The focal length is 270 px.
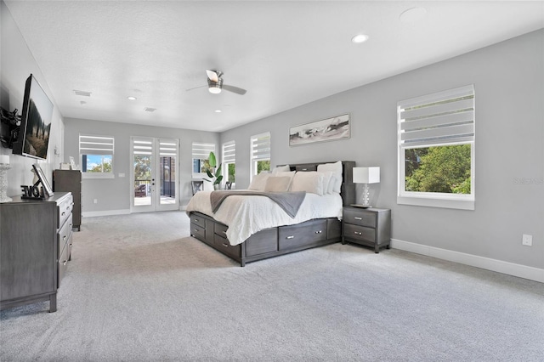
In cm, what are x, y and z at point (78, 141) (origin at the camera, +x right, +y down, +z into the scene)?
(-519, -106, 726)

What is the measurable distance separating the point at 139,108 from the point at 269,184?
3651 millimetres

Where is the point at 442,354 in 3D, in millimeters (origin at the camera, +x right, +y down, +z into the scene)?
(1074, 1096, 1705)

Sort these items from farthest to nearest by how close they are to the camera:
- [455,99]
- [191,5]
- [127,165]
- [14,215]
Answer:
[127,165]
[455,99]
[191,5]
[14,215]

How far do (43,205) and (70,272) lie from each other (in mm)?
1385

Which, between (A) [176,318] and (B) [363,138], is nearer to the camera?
(A) [176,318]

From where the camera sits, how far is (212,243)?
4133 millimetres

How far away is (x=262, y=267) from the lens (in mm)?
3361

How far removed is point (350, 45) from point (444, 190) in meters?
2.40

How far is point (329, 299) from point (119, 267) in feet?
8.30

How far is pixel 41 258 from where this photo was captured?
2.14m

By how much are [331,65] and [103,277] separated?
12.8 feet

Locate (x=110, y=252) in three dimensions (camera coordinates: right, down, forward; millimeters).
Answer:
(-2353, 1044, 3930)

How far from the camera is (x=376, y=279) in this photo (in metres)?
2.97

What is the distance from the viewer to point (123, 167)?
7.90m

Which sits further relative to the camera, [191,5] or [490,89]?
[490,89]

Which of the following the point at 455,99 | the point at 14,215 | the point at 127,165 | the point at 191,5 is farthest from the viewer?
the point at 127,165

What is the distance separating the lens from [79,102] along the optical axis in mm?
5680

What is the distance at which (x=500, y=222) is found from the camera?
3158 mm

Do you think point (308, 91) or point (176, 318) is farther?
point (308, 91)

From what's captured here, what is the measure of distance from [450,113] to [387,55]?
116 centimetres

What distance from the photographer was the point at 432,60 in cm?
365

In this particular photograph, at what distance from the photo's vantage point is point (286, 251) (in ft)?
12.7
